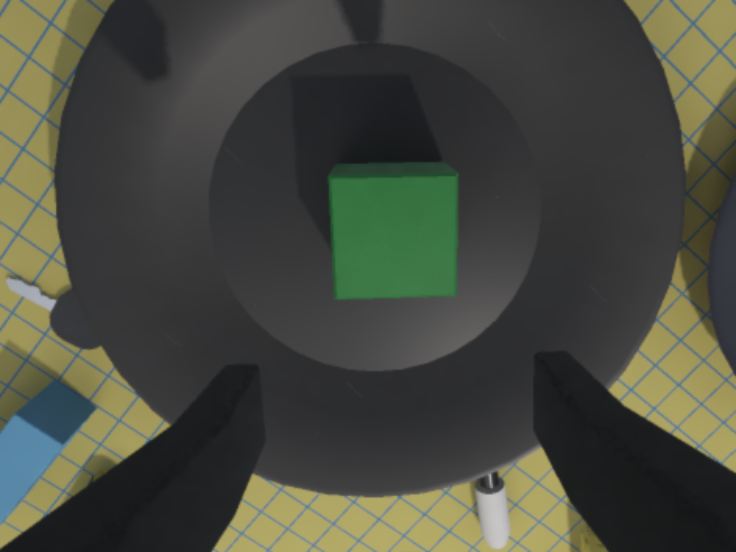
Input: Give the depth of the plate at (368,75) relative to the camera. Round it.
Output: The plate at (368,75) sits about 23 centimetres away.
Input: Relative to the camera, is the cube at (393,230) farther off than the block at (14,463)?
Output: No.
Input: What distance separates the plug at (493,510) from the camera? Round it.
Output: I'd estimate 27 centimetres.
